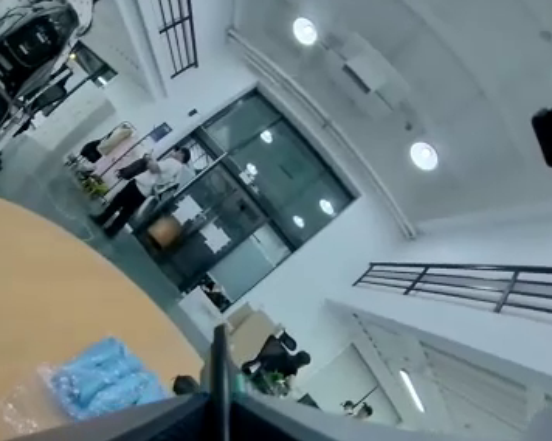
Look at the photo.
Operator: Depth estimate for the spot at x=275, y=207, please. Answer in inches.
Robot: 195.9 in
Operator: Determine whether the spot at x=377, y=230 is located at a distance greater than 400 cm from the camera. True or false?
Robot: true
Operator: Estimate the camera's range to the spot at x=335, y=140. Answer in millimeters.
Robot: 5154 mm
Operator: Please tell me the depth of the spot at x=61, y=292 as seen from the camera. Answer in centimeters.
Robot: 31.0 cm
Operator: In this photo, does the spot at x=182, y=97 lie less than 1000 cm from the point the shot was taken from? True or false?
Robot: true
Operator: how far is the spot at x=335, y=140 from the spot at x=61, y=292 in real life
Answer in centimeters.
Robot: 544.3 cm
